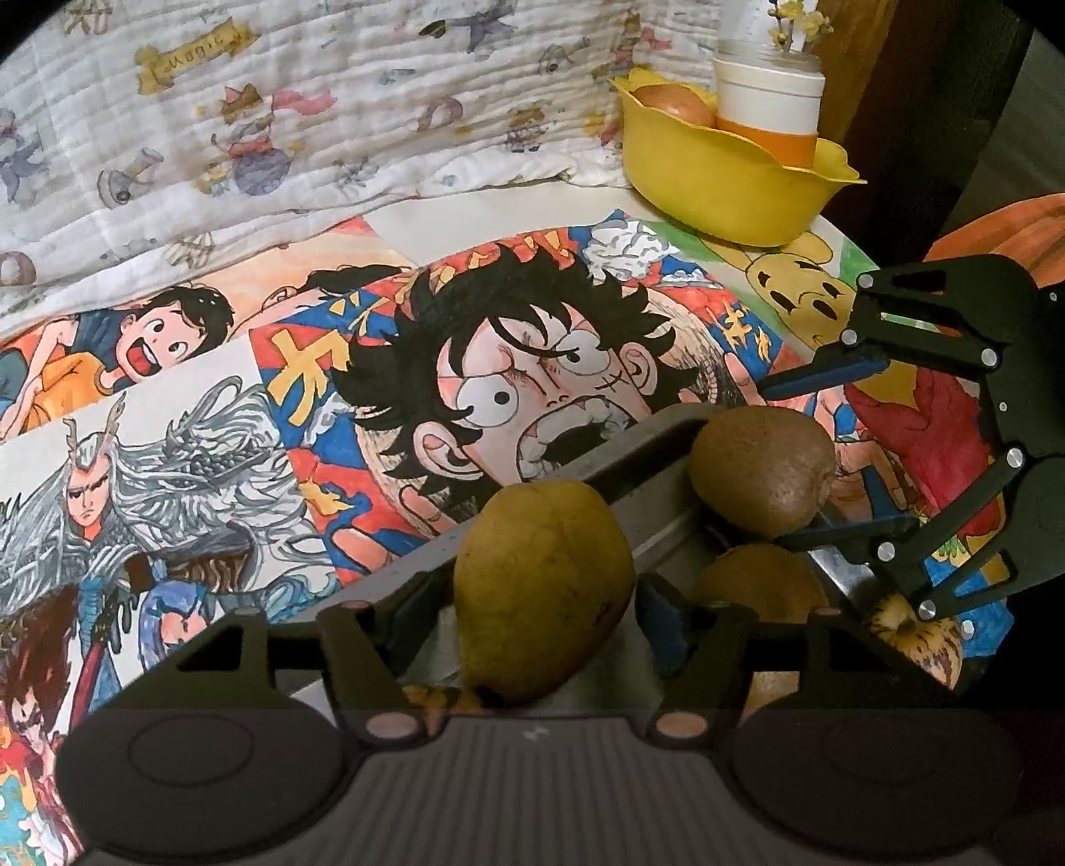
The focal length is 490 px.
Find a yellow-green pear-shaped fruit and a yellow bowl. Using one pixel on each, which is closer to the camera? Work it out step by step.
Yellow-green pear-shaped fruit: at (545, 572), depth ≈ 13.2 cm
Yellow bowl: at (715, 182), depth ≈ 29.0 cm
Compare the depths: 13.2 < 29.0
Closer: yellow-green pear-shaped fruit
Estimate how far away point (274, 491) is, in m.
0.19
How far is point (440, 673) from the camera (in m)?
0.16
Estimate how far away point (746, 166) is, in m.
0.26
